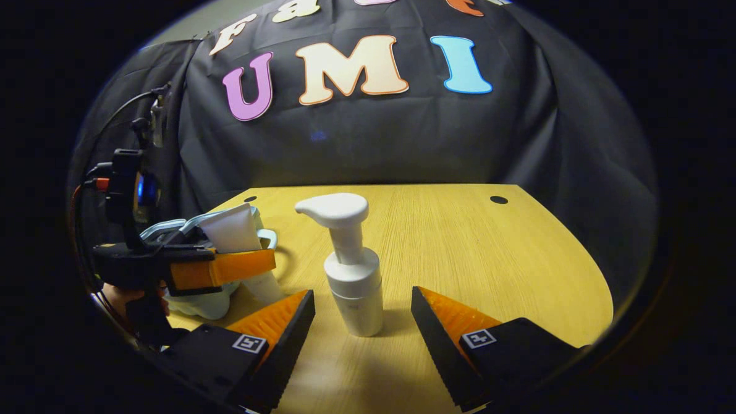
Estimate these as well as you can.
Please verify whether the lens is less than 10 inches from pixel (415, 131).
no
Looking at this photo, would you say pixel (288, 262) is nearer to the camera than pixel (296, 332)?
no
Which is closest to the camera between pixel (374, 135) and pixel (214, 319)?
pixel (214, 319)
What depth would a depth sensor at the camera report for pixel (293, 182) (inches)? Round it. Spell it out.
thirty inches
